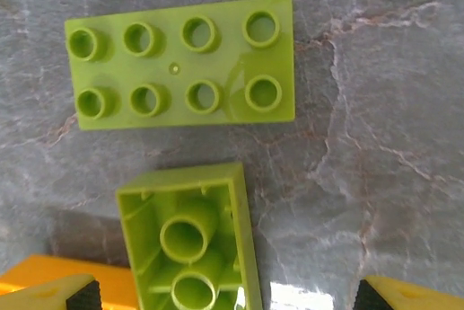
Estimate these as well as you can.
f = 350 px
Prompt: If someone pokes the right side of the upturned lime green brick at (191, 279) from the camera's perspective, does it slide closer or farther with respect to the orange brick at (116, 283)?
(1) closer
(2) farther
Response: 1

Prompt: If pixels are streamed from the bottom row upward, does the orange brick at (116, 283) arrive after the eight-stud green brick at (179, 62)?
(1) yes
(2) no
Response: 2

Prompt: If the orange brick at (116, 283) swapped spots with whatever lies at the centre of the frame, would the centre item head left or right?
(1) left
(2) right
Response: 1

Prompt: If the photo is trimmed a little at a time from the top, which of the upturned lime green brick at (191, 279) or the eight-stud green brick at (179, 62) gets cut off first?
(1) the upturned lime green brick
(2) the eight-stud green brick
Response: 2

